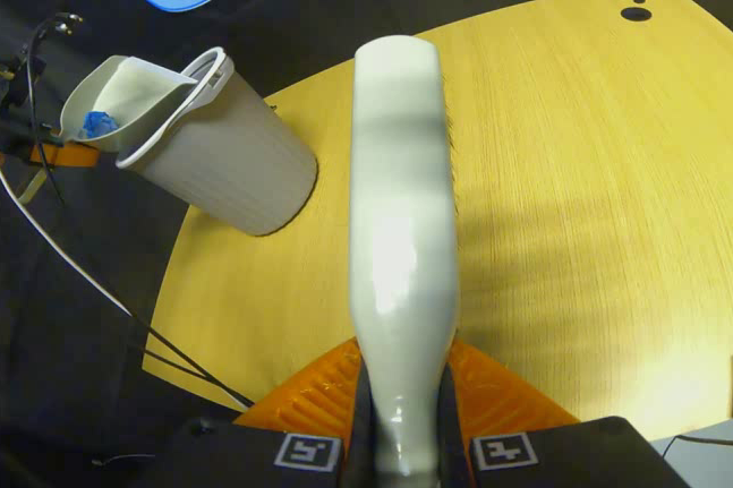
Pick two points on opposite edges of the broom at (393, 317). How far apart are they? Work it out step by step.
Physical size ≈ 3.1 cm
Opposite edges: (351, 317), (456, 317)
Size in pixels = 456 − 351 = 105 px
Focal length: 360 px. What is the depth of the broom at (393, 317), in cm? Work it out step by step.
Distance from the camera = focal length × physical size / size in pixels = 360 × 3.1 / 105 = 10.6 cm
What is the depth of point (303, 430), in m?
0.076
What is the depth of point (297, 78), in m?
0.771
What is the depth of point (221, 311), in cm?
49.3
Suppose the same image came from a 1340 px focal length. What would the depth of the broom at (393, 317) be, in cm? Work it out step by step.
Distance from the camera = focal length × physical size / size in pixels = 1340 × 3.1 / 105 = 39.6 cm
